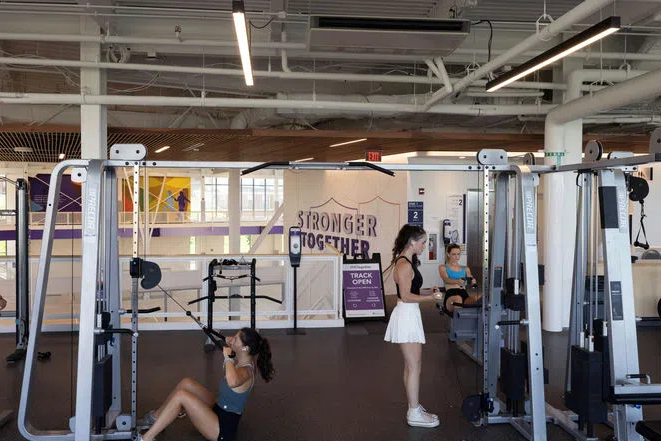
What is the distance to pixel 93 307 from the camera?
4.04 metres

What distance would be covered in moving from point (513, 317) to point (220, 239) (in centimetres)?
2608

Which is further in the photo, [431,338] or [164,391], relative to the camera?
[431,338]

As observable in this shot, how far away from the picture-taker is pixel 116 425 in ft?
14.9

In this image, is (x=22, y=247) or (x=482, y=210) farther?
(x=22, y=247)

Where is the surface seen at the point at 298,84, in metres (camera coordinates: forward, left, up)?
(10.53, 0.54, 2.28)

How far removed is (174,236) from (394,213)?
52.9 ft

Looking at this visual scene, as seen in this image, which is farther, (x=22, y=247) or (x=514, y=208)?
(x=22, y=247)

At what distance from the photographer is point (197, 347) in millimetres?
7304

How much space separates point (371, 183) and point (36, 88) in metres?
6.33

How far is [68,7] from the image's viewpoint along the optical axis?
663 cm

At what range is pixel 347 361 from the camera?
6744 millimetres

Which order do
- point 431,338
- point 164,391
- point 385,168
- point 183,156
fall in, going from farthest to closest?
point 183,156
point 431,338
point 164,391
point 385,168

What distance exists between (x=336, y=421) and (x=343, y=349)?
238 centimetres

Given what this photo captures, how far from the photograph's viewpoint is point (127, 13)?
23.4 ft

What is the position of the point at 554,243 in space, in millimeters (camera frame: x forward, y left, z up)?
(8165, -2929, -301)

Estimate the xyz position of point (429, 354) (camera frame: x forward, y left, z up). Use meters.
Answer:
(7.07, -1.12, -1.52)

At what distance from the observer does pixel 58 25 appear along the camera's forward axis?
25.1ft

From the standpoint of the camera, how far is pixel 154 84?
395 inches

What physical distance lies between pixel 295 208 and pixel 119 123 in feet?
18.6

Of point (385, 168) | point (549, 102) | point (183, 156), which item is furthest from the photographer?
point (183, 156)

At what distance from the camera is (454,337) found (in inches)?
263

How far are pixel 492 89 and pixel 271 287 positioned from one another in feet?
29.4
